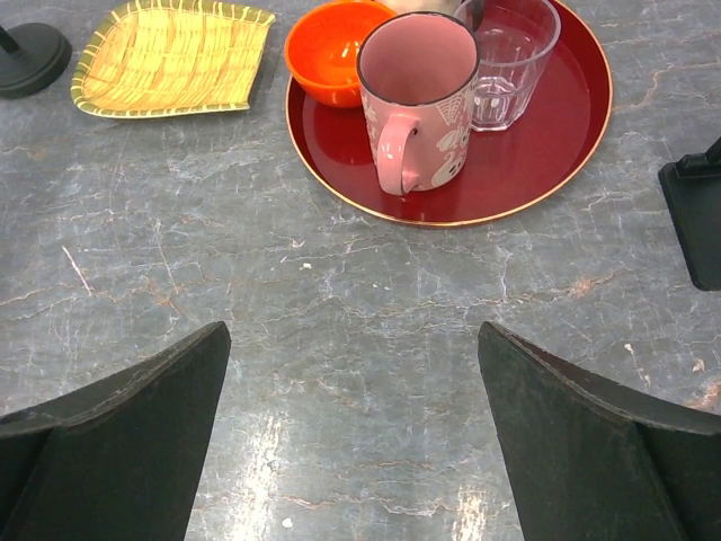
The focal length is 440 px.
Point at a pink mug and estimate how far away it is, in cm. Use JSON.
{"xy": [423, 147], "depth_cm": 33.1}
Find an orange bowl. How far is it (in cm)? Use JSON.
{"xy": [326, 51], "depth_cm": 43.2}
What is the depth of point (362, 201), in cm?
40.2
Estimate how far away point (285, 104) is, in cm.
46.7
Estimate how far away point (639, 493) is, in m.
0.07
